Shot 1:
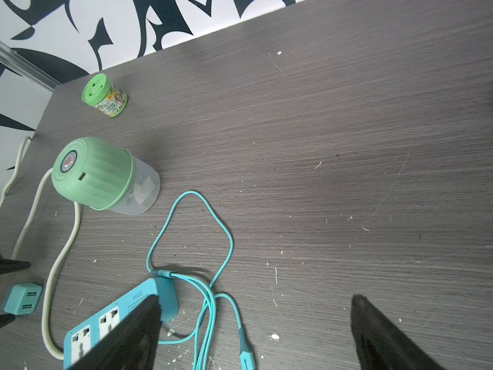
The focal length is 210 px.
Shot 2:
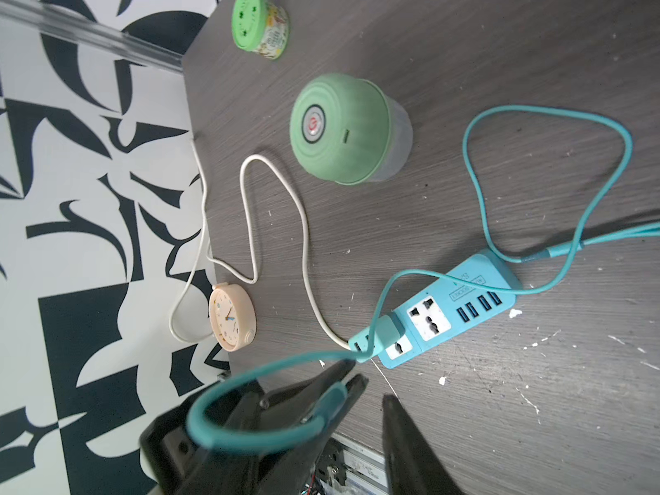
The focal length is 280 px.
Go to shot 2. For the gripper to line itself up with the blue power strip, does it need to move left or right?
Right.
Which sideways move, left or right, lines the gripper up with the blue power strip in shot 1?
Left.
